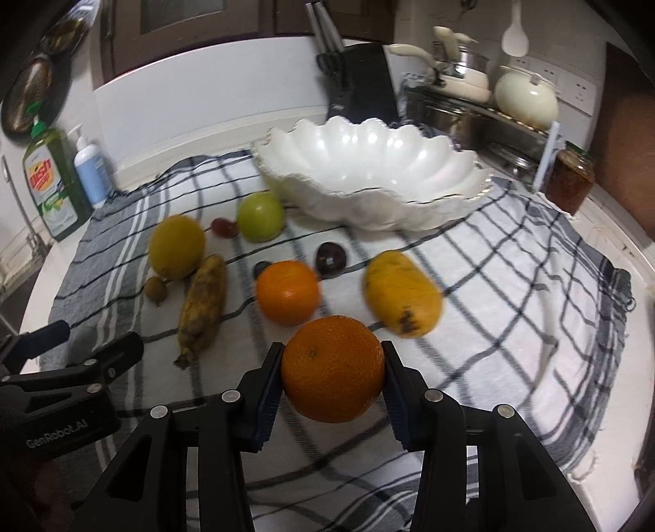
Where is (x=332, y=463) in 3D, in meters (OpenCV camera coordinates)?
(0.001, 0.102, 0.115)

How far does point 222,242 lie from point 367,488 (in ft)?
0.81

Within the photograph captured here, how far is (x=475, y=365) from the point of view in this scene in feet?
0.50

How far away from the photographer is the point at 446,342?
0.17 meters

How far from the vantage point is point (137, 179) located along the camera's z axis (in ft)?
1.27

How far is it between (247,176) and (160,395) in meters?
0.32

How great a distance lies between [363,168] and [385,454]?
1.160ft

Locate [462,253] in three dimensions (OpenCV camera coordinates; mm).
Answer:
(135, -28, 234)

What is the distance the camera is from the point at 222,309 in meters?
0.18

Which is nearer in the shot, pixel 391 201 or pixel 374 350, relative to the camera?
pixel 374 350

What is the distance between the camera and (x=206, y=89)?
355 millimetres

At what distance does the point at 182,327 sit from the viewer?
146 mm

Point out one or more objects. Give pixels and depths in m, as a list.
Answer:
- scalloped white bowl (373, 180): 0.326 m

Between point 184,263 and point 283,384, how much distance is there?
14.8 cm

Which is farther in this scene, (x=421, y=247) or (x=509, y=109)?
(x=509, y=109)

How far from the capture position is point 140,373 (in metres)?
0.14

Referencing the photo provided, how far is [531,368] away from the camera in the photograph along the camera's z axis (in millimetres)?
146

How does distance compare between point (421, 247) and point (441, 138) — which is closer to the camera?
point (421, 247)
